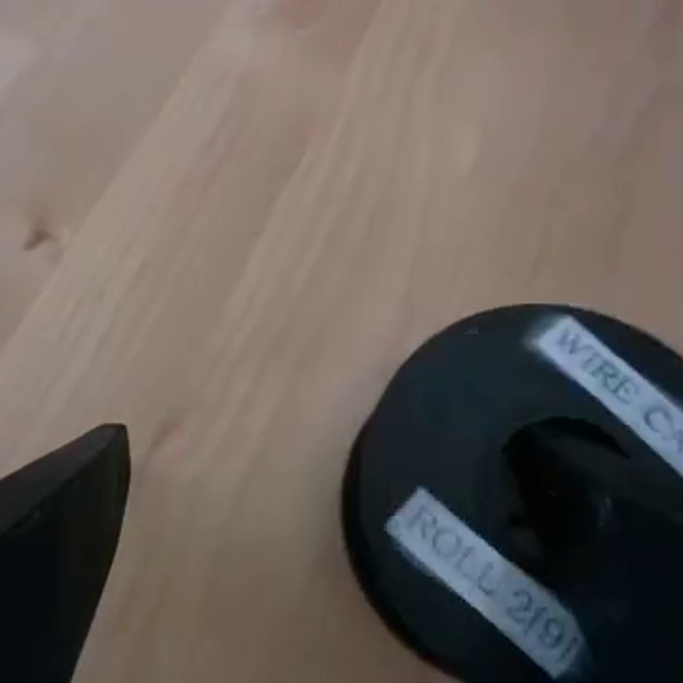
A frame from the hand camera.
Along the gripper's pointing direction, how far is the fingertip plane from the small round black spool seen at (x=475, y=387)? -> 9 mm
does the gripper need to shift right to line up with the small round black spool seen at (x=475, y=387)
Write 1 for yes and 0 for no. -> 1
